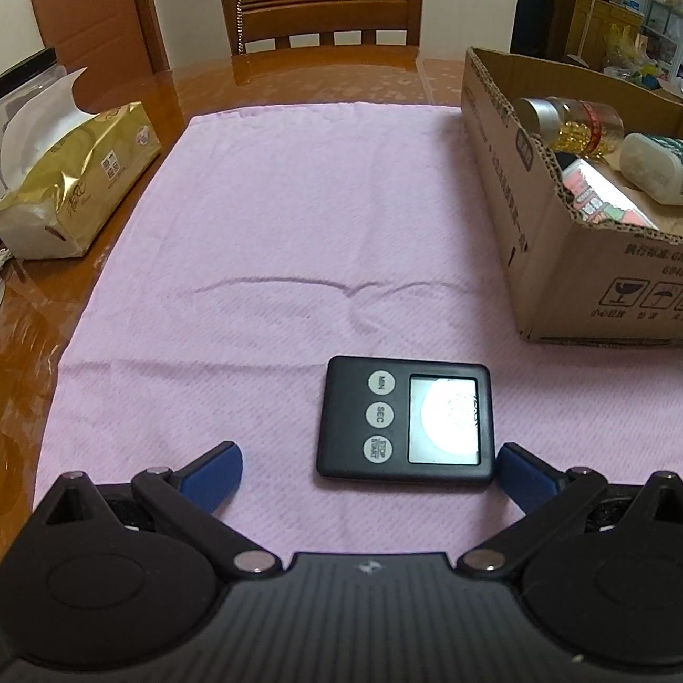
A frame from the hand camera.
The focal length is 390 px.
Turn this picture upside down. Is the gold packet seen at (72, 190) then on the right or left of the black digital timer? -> Right
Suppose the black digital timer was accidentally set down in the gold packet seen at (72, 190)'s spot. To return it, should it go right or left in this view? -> Right
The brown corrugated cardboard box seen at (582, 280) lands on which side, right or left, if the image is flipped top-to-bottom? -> Right
